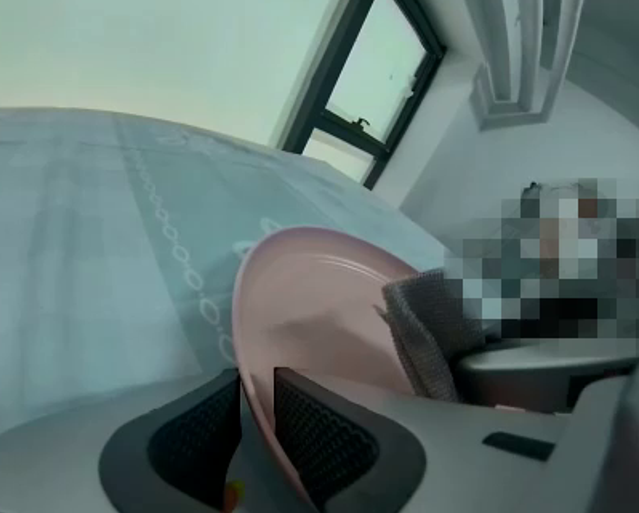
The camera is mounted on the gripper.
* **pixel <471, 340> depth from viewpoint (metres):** 0.122
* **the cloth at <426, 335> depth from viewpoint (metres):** 0.121
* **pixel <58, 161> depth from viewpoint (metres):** 0.149
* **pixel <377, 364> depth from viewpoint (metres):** 0.167
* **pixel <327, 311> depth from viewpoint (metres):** 0.176
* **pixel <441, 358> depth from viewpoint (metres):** 0.120
